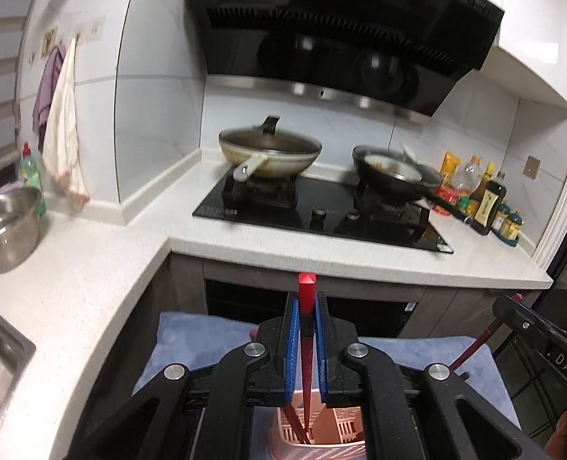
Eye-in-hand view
- the spot at <339, 258> depth: 0.593 m
- the spot at <497, 364> depth: 0.906 m
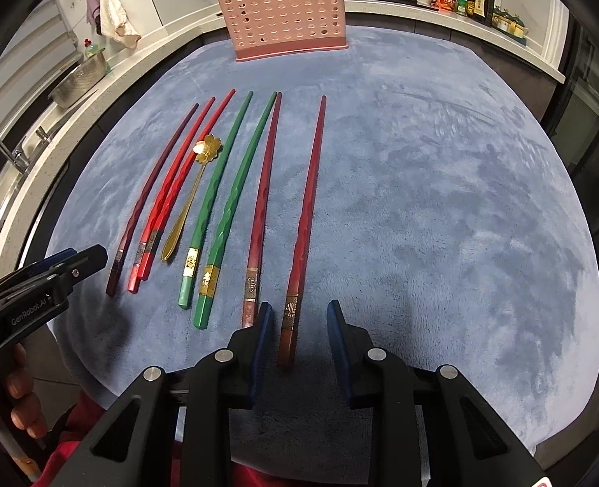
- the spot at <467, 259> depth: 0.125 m
- the spot at <267, 449> depth: 0.093 m
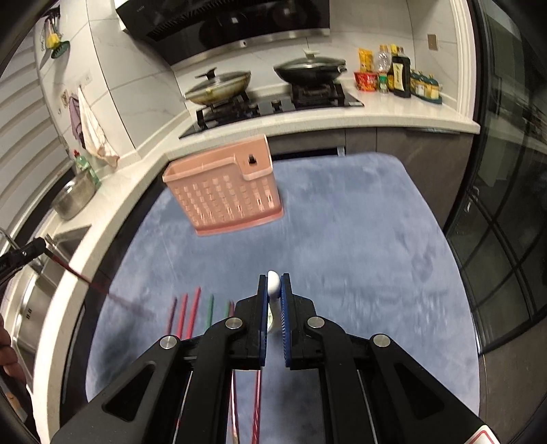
- the spot at <177, 313> depth: 0.310 m
- the spot at <186, 111> depth: 1.075 m
